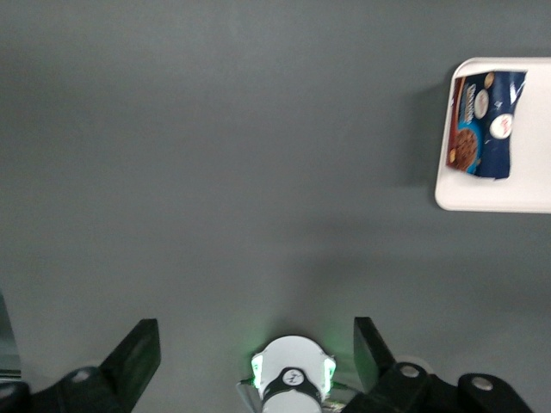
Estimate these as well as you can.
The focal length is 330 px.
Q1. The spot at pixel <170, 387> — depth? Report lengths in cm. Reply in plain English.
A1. 75 cm, roughly.

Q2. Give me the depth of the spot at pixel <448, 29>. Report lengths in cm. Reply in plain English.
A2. Looks like 53 cm.

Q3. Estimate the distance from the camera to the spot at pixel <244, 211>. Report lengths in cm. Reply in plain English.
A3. About 64 cm.

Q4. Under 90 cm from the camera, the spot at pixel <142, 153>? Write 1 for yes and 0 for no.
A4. 1

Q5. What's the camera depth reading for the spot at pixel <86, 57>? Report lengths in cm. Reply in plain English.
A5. Looks like 57 cm.

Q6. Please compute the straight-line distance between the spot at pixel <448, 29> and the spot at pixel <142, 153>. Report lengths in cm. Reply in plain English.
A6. approx 56 cm

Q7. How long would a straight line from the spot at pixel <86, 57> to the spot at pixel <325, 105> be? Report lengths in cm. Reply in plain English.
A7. The distance is about 42 cm.

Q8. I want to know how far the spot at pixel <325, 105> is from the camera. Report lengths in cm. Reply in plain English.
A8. About 57 cm from the camera.

